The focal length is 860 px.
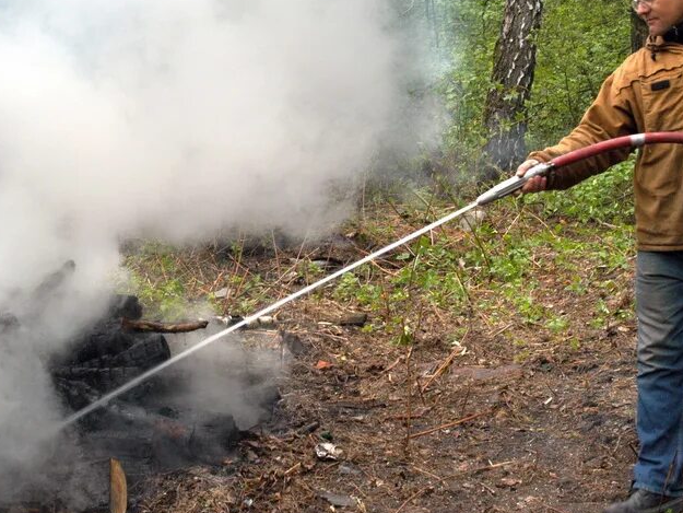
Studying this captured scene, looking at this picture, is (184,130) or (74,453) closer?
(74,453)

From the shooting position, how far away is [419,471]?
3.94 metres

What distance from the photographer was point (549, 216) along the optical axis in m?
8.01

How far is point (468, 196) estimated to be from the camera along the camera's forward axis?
8105 millimetres

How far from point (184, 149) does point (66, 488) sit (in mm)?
3062

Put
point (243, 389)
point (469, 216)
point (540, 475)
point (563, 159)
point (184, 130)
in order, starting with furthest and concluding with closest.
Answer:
point (469, 216) > point (184, 130) > point (243, 389) > point (540, 475) > point (563, 159)

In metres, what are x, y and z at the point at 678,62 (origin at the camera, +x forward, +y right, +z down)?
(3.17, 1.25, -0.72)

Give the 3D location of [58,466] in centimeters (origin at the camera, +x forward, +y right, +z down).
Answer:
(368, -121, 90)

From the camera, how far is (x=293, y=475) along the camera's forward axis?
12.7 ft

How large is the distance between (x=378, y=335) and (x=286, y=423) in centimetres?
160

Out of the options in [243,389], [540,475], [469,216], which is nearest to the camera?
[540,475]

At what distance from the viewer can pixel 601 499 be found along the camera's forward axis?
3509 millimetres

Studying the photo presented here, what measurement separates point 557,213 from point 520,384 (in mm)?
3516

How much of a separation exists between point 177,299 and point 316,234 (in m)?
1.50

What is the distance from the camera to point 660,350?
10.7ft

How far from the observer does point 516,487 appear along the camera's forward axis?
3.73 meters

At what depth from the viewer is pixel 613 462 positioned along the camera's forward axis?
150 inches

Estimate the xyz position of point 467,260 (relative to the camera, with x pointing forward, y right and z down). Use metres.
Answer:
(7.01, 1.03, 0.04)

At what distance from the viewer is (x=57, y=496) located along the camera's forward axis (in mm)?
3585

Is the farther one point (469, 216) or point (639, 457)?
point (469, 216)

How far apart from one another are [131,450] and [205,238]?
3.46 meters

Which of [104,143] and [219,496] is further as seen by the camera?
[104,143]

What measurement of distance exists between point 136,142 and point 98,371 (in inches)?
78.4
